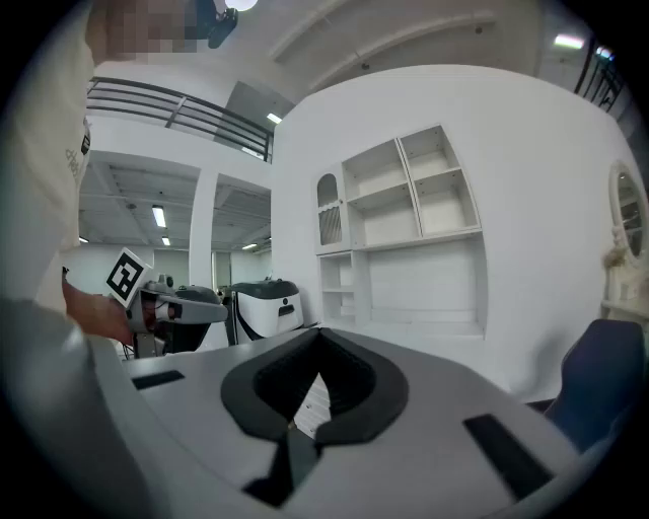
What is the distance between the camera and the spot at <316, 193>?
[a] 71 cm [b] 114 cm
[b]
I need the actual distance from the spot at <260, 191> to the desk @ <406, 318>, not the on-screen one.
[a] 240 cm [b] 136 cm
[a]
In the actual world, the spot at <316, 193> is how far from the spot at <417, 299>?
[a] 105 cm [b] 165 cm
[a]
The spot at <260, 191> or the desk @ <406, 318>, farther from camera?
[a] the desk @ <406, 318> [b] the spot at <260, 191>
[b]
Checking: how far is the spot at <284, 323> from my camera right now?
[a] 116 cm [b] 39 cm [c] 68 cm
[a]
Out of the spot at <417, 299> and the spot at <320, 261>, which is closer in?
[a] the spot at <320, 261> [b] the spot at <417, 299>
[b]
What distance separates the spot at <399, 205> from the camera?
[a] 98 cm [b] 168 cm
[a]
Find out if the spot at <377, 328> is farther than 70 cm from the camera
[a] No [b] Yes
[b]
